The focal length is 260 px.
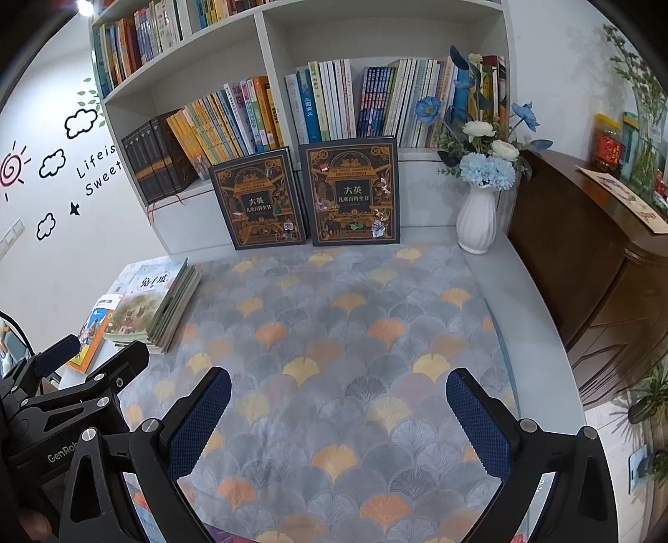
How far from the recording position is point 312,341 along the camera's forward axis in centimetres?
39.6

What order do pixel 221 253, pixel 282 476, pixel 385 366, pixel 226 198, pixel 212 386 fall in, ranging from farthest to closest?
pixel 221 253 → pixel 226 198 → pixel 385 366 → pixel 282 476 → pixel 212 386

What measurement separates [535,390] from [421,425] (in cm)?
18.4

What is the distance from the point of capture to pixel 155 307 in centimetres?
41.2

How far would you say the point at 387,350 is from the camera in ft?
1.200

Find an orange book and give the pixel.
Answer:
(89, 334)

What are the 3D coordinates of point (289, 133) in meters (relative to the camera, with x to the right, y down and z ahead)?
(-0.096, -0.326, 0.439)

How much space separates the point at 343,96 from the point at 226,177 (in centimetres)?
30.5

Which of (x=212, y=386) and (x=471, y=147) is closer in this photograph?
(x=212, y=386)

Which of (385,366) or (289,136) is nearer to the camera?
(385,366)

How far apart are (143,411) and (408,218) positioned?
68.3cm

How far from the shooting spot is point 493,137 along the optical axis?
0.343m

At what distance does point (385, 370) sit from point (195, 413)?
0.982 feet

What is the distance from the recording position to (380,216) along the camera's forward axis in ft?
1.682

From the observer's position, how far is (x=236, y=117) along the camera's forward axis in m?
0.446

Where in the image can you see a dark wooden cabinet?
(592, 259)

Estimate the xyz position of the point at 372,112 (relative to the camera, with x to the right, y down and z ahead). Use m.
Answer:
(0.076, -0.396, 0.450)

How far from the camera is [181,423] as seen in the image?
0.222 ft

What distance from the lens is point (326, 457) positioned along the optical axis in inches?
10.74
